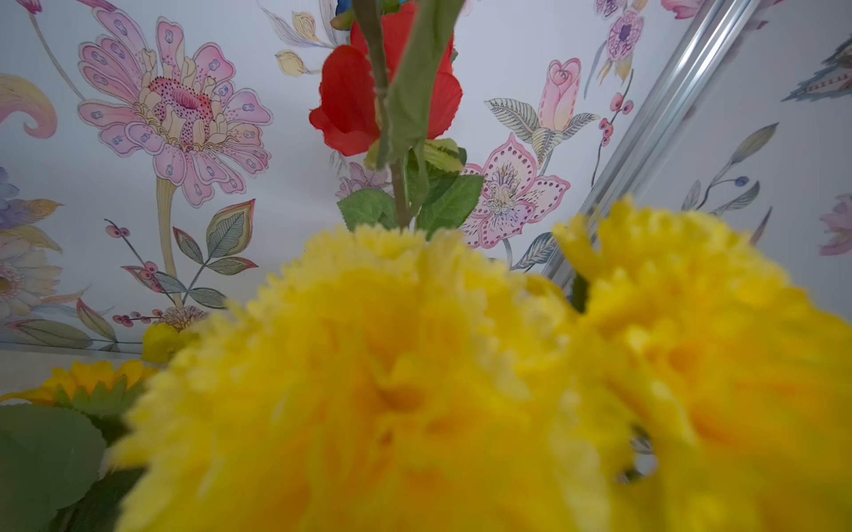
Question: If this photo were rotated 90 degrees counterclockwise, would the yellow pompom flower at (362, 407) be below or above the stem at (167, 189)?
Answer: above

Question: If you slide a sheet of paper down over the printed photo from its top edge, which of the yellow pompom flower at (362, 407) or the stem at (167, 189) gets hidden first?
Answer: the stem

Question: If this scene were split into depth-ordered layers for compositing, would the layer for the stem at (167, 189) sit below the layer for the yellow pompom flower at (362, 407)?
Answer: yes

Question: Suppose a lens blur is added that grows stronger with distance from the camera. Which of the stem at (167, 189) or the yellow pompom flower at (362, 407) would be more blurred?
Answer: the stem

Question: If the gripper moves left in the camera's view, relative to the stem at (167, 189) is it heading away from it or toward it?
Answer: toward it

